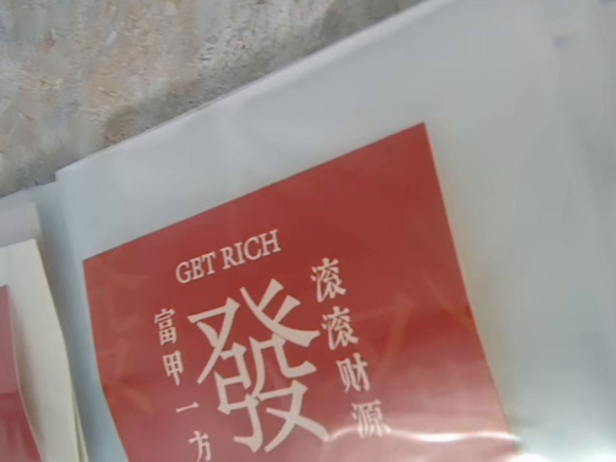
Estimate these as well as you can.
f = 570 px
Operator: Point (268, 235) and point (17, 257): which one is nearer to the camera?
Robot: Point (268, 235)
Operator: Am I right that point (180, 309) is closer to the camera than point (613, 58), or not?
Robot: No
Operator: Distance of point (305, 356) from the lens? Roughly is fine.
Robot: Around 7 inches
Operator: What's farther from the viewpoint: point (358, 95) or point (150, 93)?
Robot: Point (150, 93)
Operator: Distance of point (305, 356) relative to point (180, 309)? Roughly is fine.
Robot: Around 2 inches
Operator: How far is point (358, 95) from point (268, 235)? Roughly is fine.
Robot: Around 2 inches
